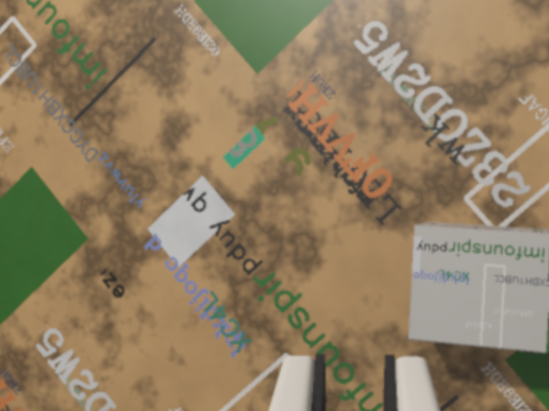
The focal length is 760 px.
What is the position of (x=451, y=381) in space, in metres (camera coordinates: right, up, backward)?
(0.100, -0.100, -0.428)

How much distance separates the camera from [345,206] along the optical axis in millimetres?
447

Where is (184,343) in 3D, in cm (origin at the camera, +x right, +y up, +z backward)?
(-5.5, -8.6, -48.1)

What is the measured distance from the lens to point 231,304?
470 millimetres

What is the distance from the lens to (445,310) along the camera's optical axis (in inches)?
14.83

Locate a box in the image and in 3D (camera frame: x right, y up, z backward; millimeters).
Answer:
[497, 287], at (110, -40, -368)

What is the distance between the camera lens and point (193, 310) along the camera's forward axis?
0.478 metres

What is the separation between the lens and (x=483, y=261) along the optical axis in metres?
0.370

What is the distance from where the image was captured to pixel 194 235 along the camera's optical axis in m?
0.477

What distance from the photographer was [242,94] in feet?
1.529

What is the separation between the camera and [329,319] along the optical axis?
451 millimetres

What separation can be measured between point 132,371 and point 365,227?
17.6cm

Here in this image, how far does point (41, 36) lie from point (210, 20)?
0.118 metres
